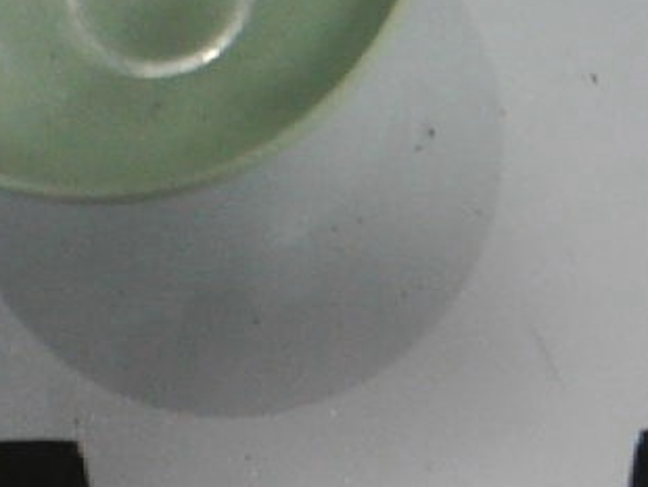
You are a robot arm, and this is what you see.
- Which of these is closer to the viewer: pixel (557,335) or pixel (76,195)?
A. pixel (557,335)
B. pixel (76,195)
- B
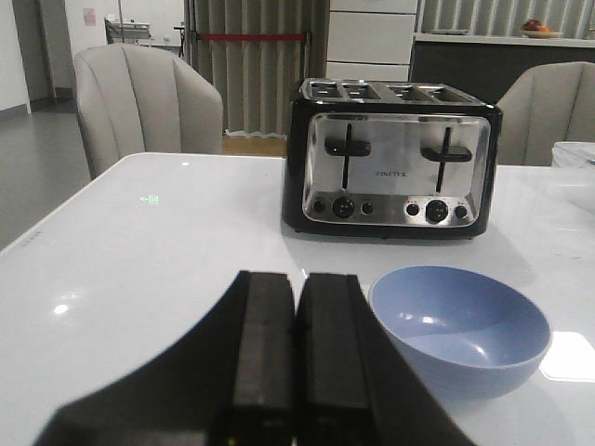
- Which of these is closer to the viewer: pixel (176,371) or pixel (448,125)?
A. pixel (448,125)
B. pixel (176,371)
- B
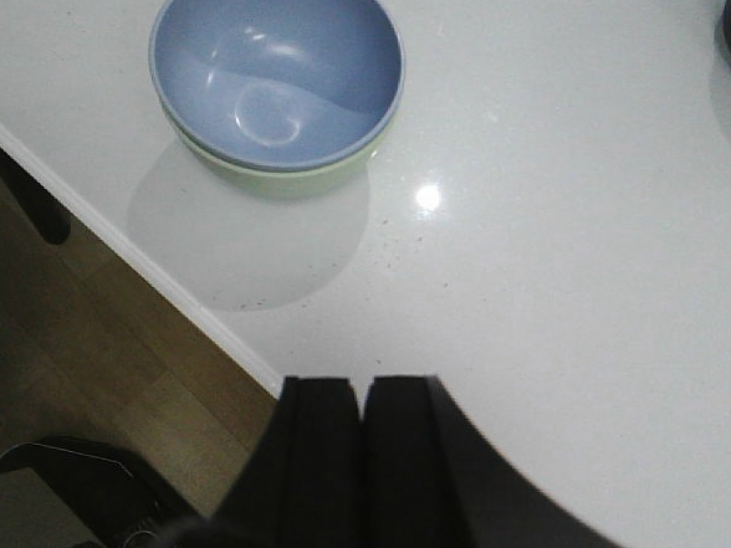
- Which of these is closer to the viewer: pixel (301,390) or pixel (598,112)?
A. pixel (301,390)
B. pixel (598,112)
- A
